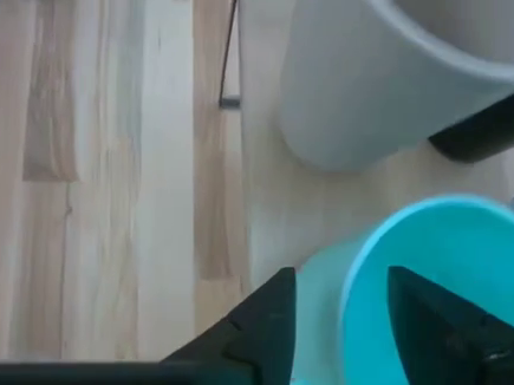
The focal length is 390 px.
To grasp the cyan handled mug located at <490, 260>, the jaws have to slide right.
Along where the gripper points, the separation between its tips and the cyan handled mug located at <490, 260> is 3 centimeters.
